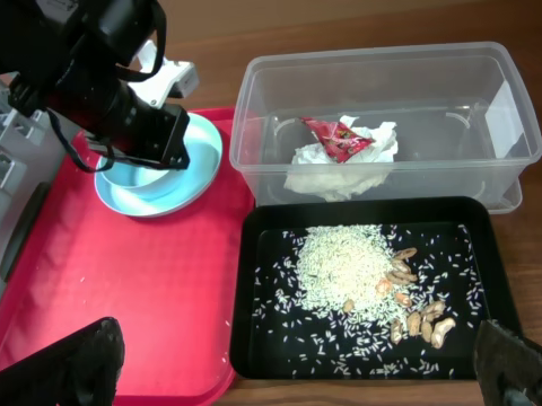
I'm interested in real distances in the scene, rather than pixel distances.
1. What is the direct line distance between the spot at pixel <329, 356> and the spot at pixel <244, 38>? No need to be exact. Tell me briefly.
About 22in apart.
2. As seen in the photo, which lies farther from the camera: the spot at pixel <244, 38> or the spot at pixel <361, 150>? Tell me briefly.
Probably the spot at pixel <244, 38>.
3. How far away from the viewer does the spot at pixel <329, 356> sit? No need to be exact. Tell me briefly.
Roughly 14in from the viewpoint.
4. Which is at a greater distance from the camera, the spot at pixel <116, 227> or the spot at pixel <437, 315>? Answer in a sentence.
The spot at pixel <116, 227> is more distant.
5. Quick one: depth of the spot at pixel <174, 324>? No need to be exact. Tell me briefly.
Roughly 16in.
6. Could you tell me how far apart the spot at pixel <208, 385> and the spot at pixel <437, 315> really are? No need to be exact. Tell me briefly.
Looks like 10in.
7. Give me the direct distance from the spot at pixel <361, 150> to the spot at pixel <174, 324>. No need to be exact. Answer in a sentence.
The distance is about 11in.
